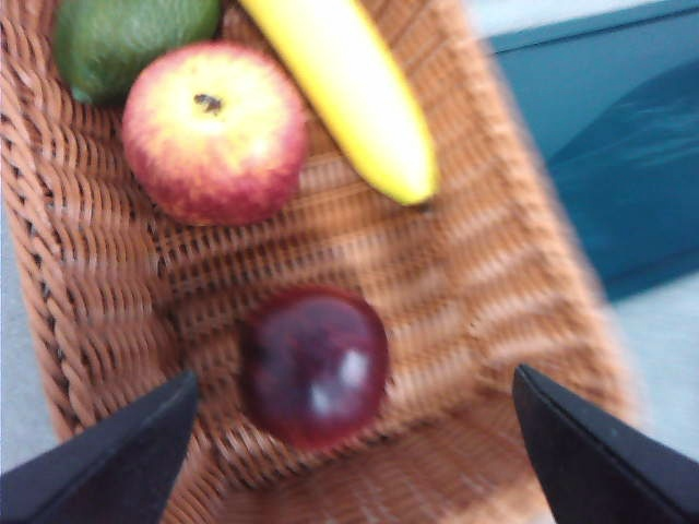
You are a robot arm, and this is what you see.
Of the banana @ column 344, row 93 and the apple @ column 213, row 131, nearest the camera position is the apple.
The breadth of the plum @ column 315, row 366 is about five centimetres.
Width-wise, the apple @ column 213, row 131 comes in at seven centimetres.
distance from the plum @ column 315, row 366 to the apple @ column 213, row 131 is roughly nine centimetres
